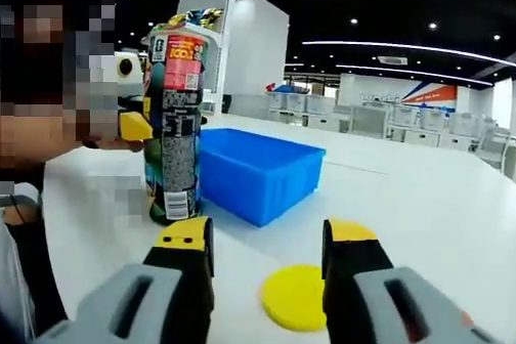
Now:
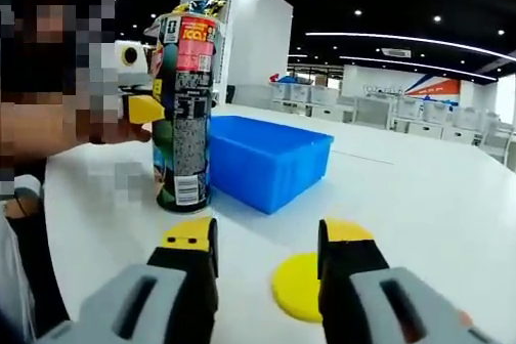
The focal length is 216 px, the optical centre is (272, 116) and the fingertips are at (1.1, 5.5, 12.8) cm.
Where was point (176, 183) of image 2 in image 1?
[166, 198]
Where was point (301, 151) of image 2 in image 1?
[293, 164]
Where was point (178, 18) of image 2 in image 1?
[165, 37]
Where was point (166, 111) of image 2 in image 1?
[154, 130]
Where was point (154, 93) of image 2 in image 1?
[143, 111]
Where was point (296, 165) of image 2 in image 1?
[288, 179]
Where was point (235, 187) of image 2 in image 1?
[228, 200]
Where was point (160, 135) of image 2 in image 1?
[149, 152]
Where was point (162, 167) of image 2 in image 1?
[152, 182]
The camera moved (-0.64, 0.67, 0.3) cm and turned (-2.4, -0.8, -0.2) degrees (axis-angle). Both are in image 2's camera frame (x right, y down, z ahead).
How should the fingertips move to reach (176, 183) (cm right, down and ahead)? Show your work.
Match in image 1: (166, 198)
Lens distortion: too large to triangulate
Estimated depth ≈ 19.6 cm
Right of the camera ≈ -9.6 cm
Down from the camera ≈ 6.7 cm
From the fingertips = (right, down, depth) - fingertips = (-9.6, 6.7, 19.6) - (1.1, 5.5, 12.8) = (-10.7, 1.2, 6.8) cm
Would closing now pinch that exact spot? no
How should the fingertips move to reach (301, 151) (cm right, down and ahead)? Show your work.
Match in image 1: (293, 164)
Lens distortion: small
With the camera's turn undone = (293, 164) rotated by (2.4, 0.8, 0.2) degrees = (296, 155)
Parallax in x = 296 - 301 = -5 px, too small to triangulate
Estimated depth ≈ 24.9 cm
Right of the camera = (x - centre x) · depth / focal length = (301 - 272) · 24.9 / 216 = 3.3 cm
Down from the camera = (y - centre y) · depth / focal length = (151 - 116) · 24.9 / 216 = 4.0 cm
From the fingertips = (right, down, depth) - fingertips = (3.3, 4.0, 24.9) - (1.1, 5.5, 12.8) = (2.2, -1.5, 12.1) cm
Would closing now pinch that exact spot? no
